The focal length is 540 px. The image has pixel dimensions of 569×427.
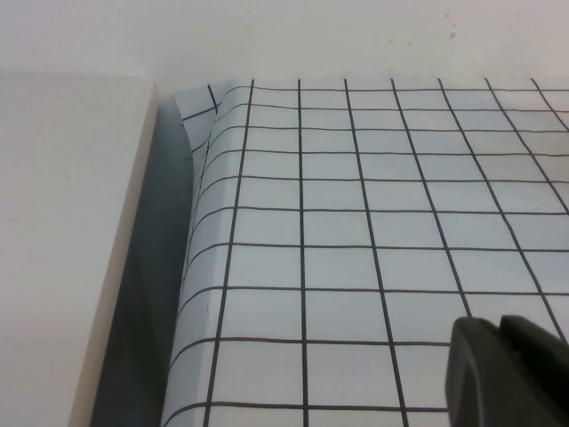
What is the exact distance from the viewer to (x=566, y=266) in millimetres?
344

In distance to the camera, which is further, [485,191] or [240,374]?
[485,191]

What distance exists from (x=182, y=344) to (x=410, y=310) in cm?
13.0

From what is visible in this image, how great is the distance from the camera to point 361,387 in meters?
0.273

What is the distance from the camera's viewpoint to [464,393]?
98 mm

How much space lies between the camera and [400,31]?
487 millimetres

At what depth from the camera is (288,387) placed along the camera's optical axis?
27.0 cm

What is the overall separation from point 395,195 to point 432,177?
3.8cm

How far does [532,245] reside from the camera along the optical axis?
35.6cm

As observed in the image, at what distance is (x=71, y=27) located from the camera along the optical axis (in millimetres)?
462

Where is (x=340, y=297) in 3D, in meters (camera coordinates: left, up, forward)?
(-0.035, -0.045, 0.314)

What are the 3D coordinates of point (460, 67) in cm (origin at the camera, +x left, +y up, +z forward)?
(-17.1, 14.7, 51.8)

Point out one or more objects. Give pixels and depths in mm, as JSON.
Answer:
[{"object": "pale wall", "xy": [62, 250], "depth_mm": 343}]

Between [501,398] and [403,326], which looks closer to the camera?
[501,398]

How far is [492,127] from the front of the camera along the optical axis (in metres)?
0.471

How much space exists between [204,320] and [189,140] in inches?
9.30

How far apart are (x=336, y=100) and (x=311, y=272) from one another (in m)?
0.219

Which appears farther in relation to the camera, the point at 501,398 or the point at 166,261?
the point at 166,261
